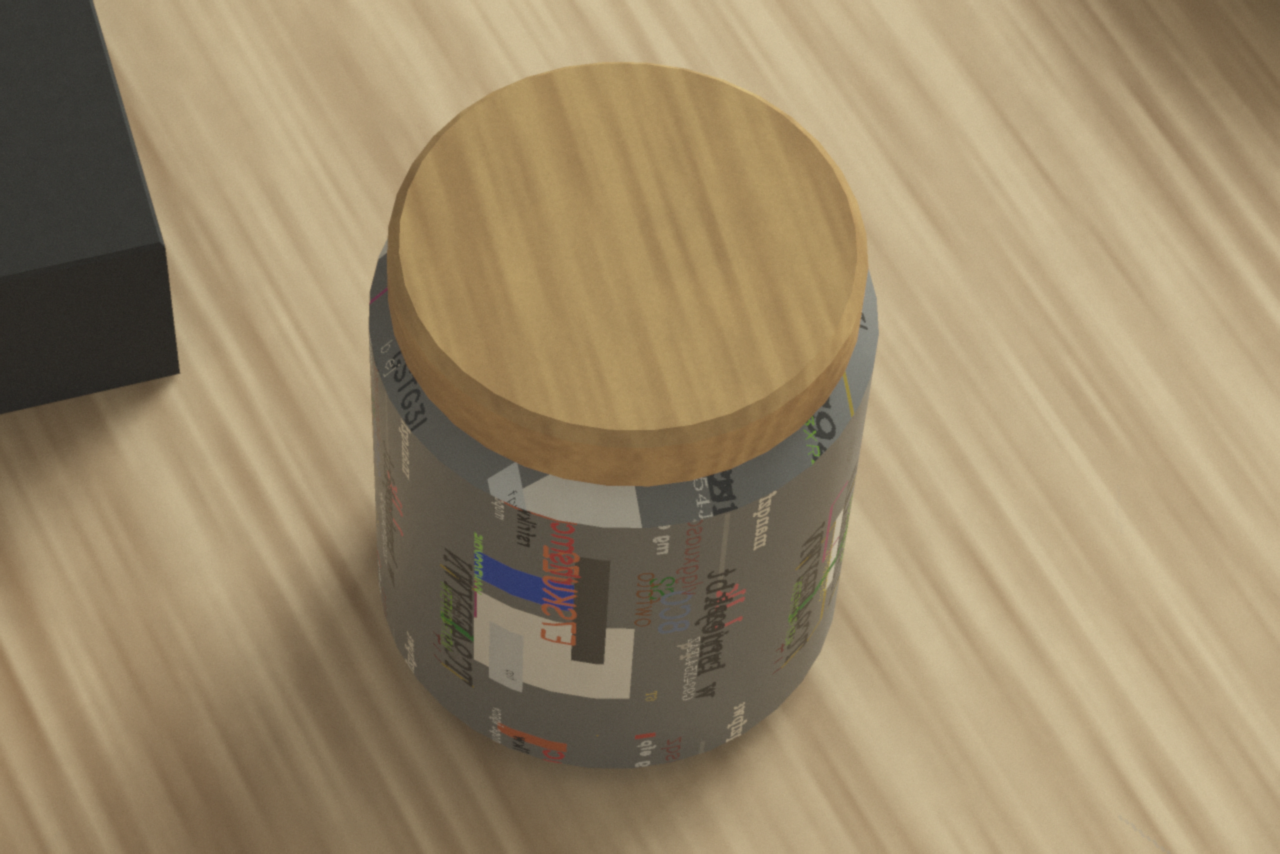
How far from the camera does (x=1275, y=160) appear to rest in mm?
735

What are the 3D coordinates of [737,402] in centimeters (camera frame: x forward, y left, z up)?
(56.7, -1.5, 0.4)

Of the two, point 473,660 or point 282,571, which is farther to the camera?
point 282,571

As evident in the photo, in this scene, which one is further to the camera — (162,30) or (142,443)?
(162,30)

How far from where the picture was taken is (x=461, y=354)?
57.1 centimetres

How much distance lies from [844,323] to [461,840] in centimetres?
12.8

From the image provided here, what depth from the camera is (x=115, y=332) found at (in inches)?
26.65

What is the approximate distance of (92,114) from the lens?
26.61 inches

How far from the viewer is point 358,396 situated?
0.694m

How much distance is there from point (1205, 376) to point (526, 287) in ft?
0.591

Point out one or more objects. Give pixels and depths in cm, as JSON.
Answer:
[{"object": "jar", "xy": [617, 411], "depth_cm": 56.6}]

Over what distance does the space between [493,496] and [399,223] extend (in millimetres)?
47

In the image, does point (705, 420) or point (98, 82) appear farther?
point (98, 82)

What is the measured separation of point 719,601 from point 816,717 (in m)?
0.063

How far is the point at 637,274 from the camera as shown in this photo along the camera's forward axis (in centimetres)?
58.1

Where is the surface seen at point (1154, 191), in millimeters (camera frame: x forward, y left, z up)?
(729, -104, 48)

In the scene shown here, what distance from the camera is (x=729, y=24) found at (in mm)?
750

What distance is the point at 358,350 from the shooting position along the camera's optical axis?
2.296ft
